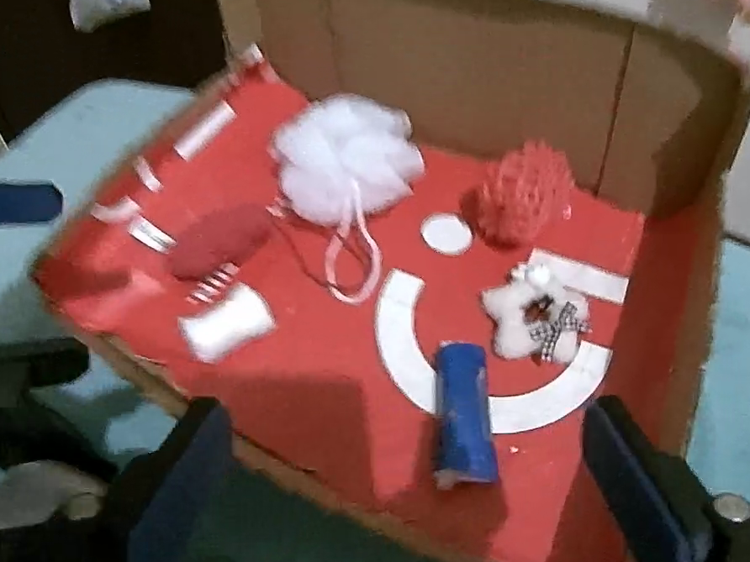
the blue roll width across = 25 mm
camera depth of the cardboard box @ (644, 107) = 279 mm
